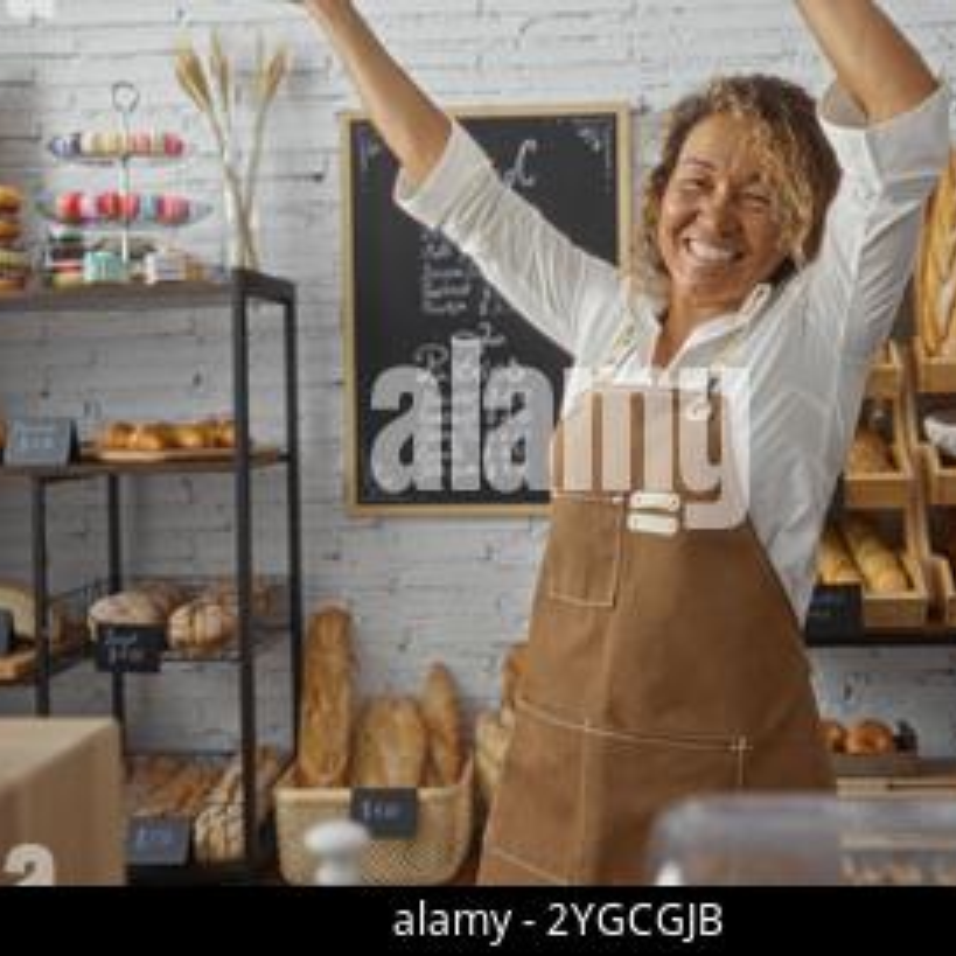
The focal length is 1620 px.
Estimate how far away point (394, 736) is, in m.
3.656
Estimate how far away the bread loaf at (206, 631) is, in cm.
354.7
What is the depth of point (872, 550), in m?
3.318
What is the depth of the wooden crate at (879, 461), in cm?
326.2
